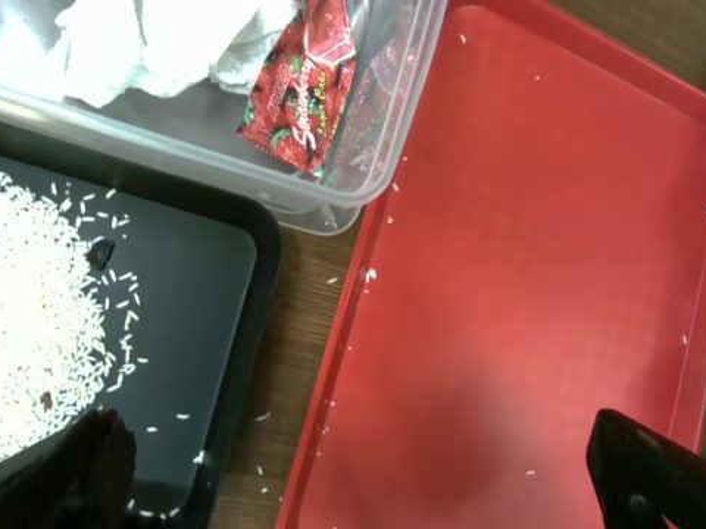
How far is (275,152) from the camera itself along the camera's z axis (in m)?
0.26

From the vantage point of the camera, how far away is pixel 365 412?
0.954 ft

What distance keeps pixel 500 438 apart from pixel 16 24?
0.37 metres

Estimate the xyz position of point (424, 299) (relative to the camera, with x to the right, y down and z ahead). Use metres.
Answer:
(0.046, 0.022, 0.305)

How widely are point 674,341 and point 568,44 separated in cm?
24.0

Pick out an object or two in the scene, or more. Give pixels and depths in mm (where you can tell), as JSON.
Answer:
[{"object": "flat red tray", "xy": [553, 265], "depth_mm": 334}, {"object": "black tray", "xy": [184, 294], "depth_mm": 266}, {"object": "clear tub", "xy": [375, 132]}, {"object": "red wrapper", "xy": [302, 96], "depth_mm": 272}]

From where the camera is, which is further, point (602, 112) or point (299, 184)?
point (602, 112)

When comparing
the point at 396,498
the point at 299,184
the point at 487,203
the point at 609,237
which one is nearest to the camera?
the point at 299,184

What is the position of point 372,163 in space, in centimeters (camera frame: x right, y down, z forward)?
(0.8, -4.0, 19.2)

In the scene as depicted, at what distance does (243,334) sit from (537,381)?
0.20m

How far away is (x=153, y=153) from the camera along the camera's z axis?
0.21m

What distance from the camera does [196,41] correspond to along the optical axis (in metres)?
0.24

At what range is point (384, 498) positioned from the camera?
11.48 inches

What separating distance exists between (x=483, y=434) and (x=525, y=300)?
94 millimetres

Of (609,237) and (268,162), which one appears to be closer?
(268,162)

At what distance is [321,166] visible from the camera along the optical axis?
0.28m

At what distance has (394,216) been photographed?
0.30 meters

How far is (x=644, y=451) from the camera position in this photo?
0.247 feet
